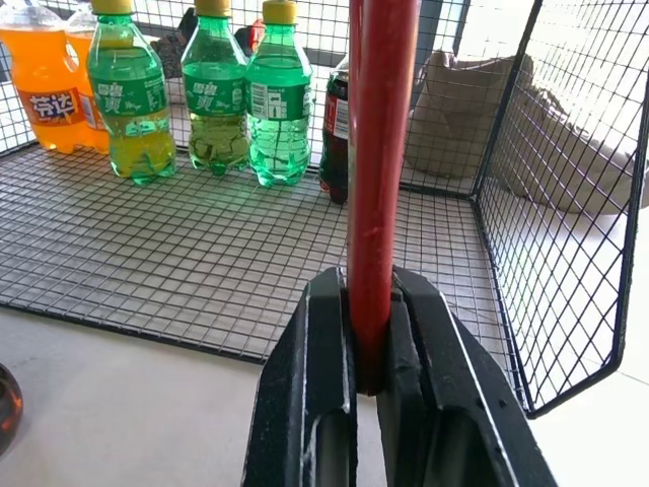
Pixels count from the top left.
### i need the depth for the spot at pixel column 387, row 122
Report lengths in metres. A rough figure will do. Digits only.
0.06

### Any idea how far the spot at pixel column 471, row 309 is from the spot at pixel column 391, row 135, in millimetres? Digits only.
236

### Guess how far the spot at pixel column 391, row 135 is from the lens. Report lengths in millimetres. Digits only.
57

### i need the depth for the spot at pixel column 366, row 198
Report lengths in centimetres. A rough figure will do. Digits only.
6

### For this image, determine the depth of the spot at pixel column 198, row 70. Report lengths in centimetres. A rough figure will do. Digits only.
34

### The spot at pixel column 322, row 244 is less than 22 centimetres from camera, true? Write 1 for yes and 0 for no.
0

